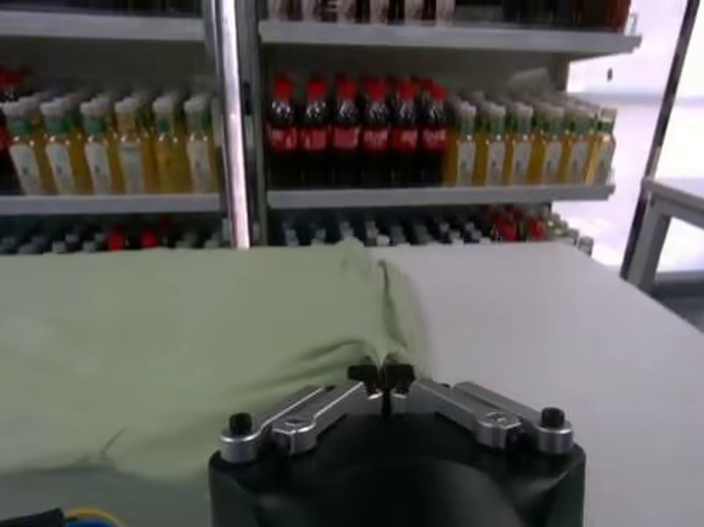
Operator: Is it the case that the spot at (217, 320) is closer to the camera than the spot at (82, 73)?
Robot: yes
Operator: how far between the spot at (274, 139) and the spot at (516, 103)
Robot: 611 millimeters
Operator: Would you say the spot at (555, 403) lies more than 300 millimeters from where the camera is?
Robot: yes
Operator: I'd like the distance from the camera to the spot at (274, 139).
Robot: 1083 millimeters
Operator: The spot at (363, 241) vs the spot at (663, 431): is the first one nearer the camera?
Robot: no
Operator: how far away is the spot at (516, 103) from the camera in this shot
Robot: 1183 millimeters
